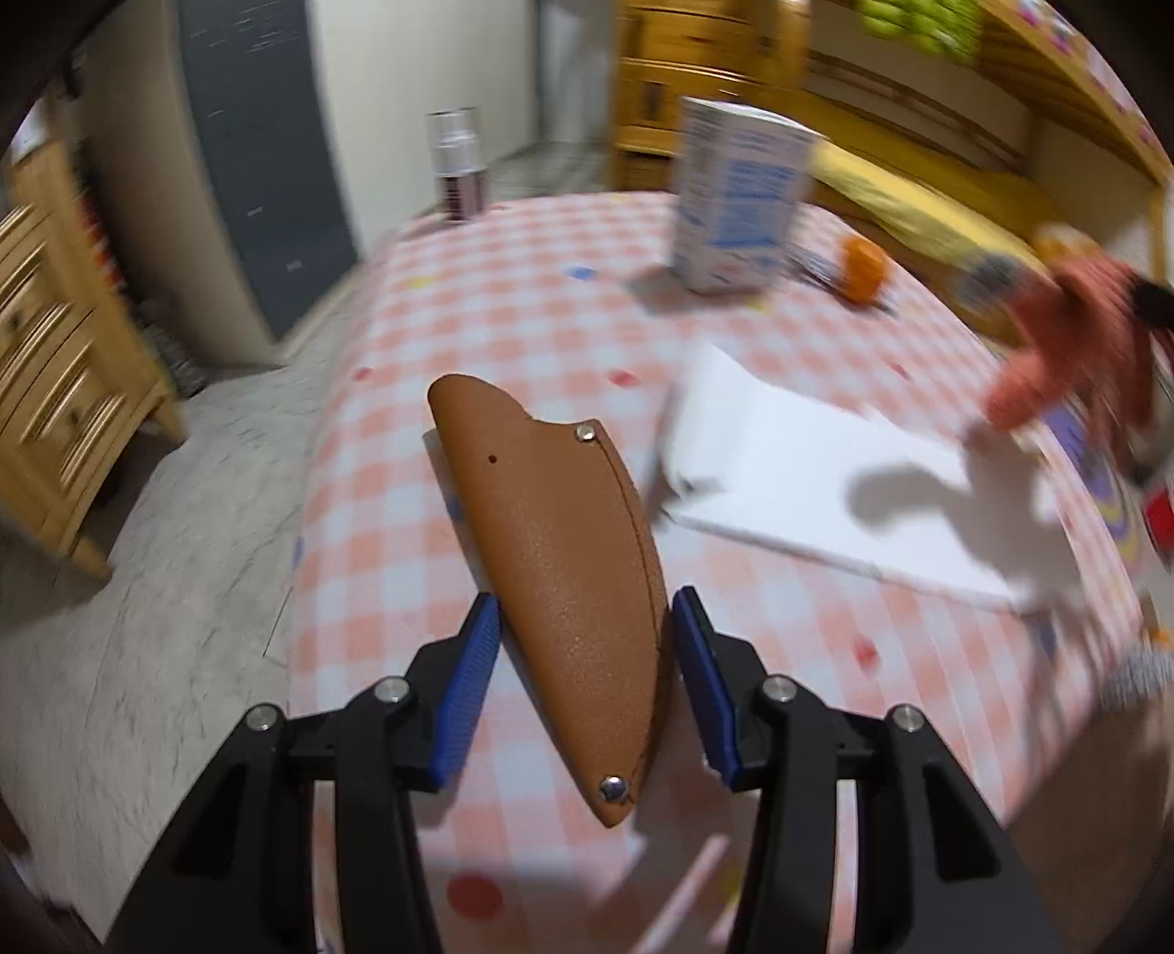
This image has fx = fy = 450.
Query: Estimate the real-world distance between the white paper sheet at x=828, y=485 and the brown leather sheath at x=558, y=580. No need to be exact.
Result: Somewhere around 110 mm.
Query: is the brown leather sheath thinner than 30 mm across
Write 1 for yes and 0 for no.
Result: 0
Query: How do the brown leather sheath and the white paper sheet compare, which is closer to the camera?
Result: The brown leather sheath, it seems.
